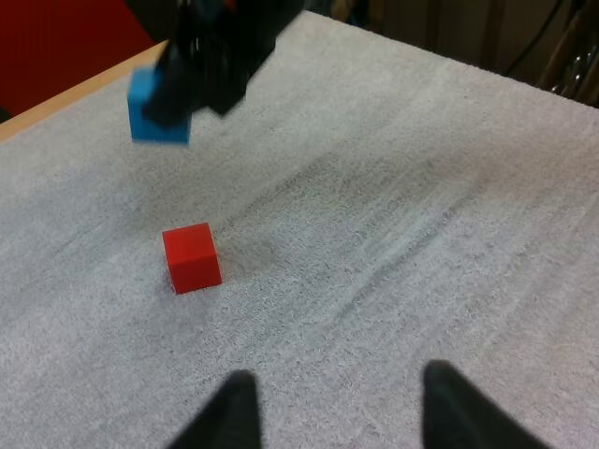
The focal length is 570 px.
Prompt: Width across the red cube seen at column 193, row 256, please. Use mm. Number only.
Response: 40

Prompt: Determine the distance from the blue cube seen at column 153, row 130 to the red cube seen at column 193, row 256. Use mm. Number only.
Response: 110

